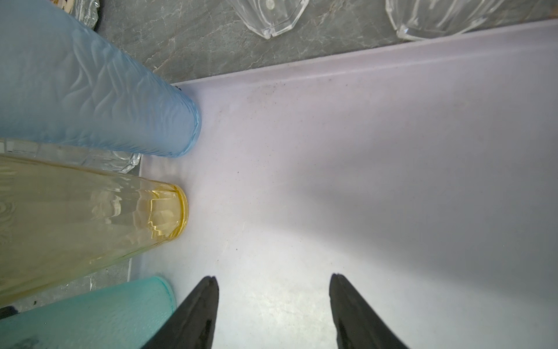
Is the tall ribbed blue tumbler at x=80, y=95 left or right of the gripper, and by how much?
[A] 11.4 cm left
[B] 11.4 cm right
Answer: A
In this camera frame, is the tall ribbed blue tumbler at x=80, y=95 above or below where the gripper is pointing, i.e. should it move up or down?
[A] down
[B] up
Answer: B
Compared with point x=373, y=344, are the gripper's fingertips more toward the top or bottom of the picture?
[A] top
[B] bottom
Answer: A
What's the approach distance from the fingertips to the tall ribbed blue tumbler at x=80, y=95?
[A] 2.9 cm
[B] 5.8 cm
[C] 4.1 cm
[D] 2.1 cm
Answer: B
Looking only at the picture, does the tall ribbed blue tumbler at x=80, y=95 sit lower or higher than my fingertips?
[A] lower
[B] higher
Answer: B
